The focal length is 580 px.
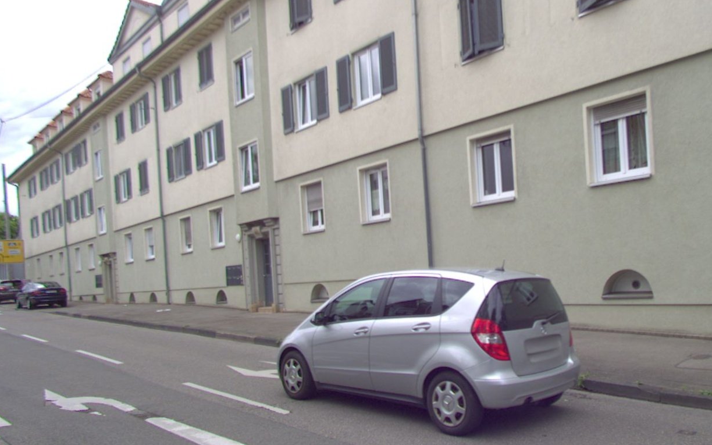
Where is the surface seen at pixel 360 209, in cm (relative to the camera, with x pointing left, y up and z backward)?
(-14, 32, -1554)

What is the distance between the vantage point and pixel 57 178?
133ft

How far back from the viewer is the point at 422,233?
1367 centimetres

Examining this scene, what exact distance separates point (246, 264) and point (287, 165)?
431 cm

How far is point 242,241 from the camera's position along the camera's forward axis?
20.9 meters

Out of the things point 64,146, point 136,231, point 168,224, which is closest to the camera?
point 168,224

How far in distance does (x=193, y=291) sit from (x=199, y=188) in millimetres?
4000

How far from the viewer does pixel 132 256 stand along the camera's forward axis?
29.6 m

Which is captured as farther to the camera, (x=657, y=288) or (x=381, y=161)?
(x=381, y=161)

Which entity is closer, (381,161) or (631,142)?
(631,142)

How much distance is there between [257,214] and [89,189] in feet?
63.5

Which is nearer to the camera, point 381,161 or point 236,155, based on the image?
point 381,161

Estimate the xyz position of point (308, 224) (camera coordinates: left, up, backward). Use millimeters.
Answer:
(1413, -84, -17848)

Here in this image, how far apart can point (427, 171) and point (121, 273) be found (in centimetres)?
2236

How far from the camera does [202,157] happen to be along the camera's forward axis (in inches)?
907

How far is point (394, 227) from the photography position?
14.5 m

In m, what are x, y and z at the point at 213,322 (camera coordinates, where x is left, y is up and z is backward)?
(4.04, -2.82, -17.12)

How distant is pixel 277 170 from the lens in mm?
18751

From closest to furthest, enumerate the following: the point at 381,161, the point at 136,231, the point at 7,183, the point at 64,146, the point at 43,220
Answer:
1. the point at 381,161
2. the point at 136,231
3. the point at 64,146
4. the point at 43,220
5. the point at 7,183

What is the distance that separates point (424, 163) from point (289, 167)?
582 cm

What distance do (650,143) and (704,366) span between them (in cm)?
401

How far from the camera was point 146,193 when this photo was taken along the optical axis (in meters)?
27.6

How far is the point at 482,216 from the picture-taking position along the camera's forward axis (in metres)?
12.2
